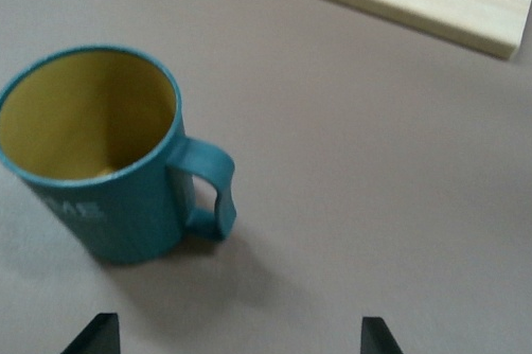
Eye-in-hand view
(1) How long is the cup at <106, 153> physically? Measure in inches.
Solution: Somewhere around 5.1 inches.
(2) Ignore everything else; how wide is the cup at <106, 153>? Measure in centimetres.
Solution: My estimate is 8.1 centimetres.
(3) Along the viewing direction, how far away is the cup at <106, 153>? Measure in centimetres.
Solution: The cup at <106, 153> sits about 26.5 centimetres away.
